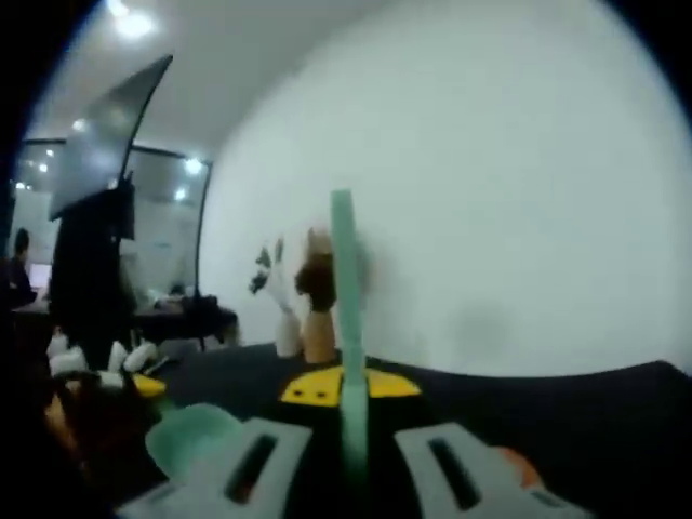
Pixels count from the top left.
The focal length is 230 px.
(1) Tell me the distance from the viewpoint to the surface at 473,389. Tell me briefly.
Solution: Somewhere near 13 inches.
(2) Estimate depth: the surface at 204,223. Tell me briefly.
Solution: Roughly 78 inches from the viewpoint.
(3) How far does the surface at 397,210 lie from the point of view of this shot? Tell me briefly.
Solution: Close to 23 inches.
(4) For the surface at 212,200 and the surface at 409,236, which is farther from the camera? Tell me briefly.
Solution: The surface at 212,200 is the more distant one.
